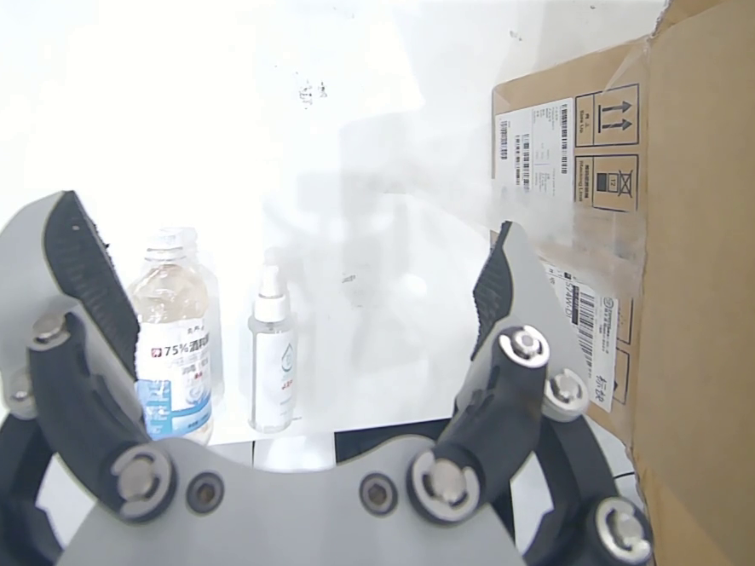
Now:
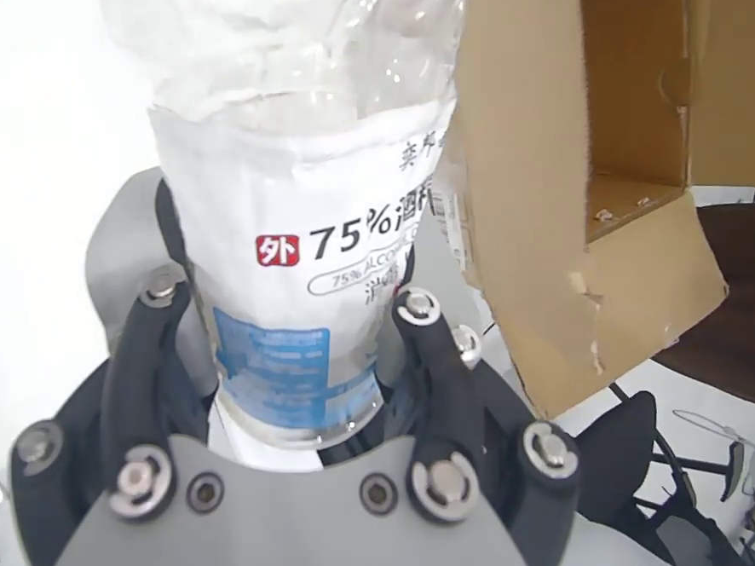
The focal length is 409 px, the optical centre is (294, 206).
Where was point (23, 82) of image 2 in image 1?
[146, 73]
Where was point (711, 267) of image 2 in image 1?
out of view
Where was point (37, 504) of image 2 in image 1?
on the gripper
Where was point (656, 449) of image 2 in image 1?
out of view
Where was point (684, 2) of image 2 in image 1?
out of view
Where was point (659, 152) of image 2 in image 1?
out of view
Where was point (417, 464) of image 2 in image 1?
on the gripper
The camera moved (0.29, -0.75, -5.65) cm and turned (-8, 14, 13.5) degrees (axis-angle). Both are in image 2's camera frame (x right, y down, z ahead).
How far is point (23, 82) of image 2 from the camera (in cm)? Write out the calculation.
In image 1: (146, 73)
Lens distortion: too large to triangulate
Depth: about 33.3 cm
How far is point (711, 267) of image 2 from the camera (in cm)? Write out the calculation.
In image 1: out of view, so can't triangulate
Depth: about 40.9 cm
